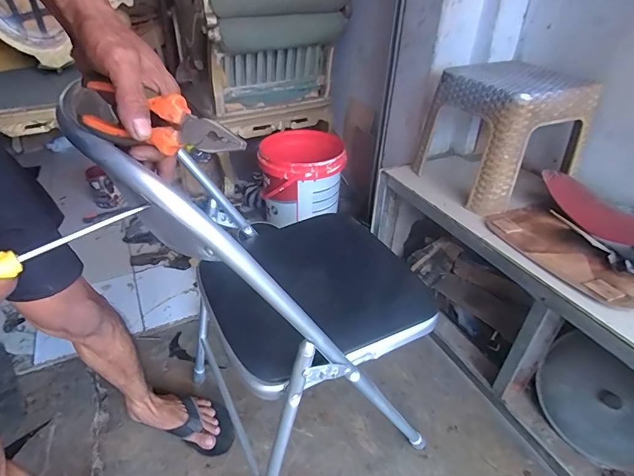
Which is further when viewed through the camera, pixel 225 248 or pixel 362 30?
pixel 362 30

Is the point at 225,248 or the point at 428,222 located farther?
the point at 428,222

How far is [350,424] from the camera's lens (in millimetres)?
956

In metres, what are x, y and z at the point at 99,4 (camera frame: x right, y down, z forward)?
(-0.177, -0.190, 0.313)

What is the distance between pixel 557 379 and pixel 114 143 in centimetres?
102.4

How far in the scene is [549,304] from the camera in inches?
32.51

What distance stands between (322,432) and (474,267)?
629 millimetres

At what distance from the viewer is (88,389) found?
0.995 m

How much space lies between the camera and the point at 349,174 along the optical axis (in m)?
1.765

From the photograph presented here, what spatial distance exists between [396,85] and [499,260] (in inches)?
27.12

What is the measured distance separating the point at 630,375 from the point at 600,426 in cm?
13.7

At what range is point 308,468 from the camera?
86.9 centimetres

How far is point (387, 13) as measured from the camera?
4.155 feet

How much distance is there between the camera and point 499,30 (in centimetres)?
114.6

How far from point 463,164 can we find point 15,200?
1.162 meters

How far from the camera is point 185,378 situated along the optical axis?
104.2 cm

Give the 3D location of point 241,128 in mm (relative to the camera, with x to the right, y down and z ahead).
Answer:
(-314, -452, 1613)

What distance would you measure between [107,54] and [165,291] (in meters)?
1.103

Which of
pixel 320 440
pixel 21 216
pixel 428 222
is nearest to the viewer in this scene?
pixel 21 216

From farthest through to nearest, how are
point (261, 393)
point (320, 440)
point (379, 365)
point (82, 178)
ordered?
point (82, 178), point (379, 365), point (320, 440), point (261, 393)

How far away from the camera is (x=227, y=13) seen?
1348 mm

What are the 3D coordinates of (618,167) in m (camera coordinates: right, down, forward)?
(0.780, -0.182, 1.068)

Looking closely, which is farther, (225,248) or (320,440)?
(320,440)
